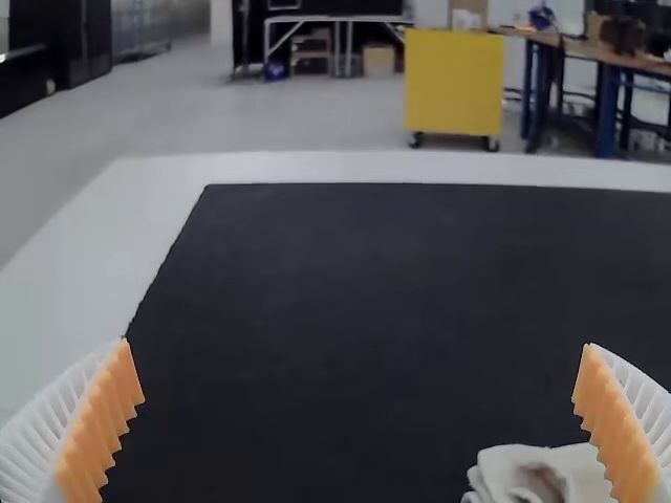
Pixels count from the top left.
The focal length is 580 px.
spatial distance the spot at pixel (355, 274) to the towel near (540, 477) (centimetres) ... 34
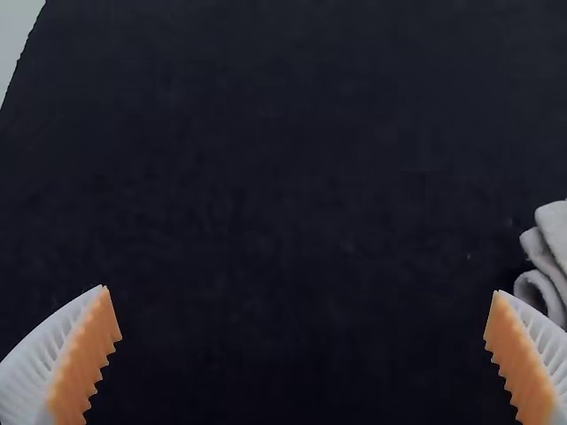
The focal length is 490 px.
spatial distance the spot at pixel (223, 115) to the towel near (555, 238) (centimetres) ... 18
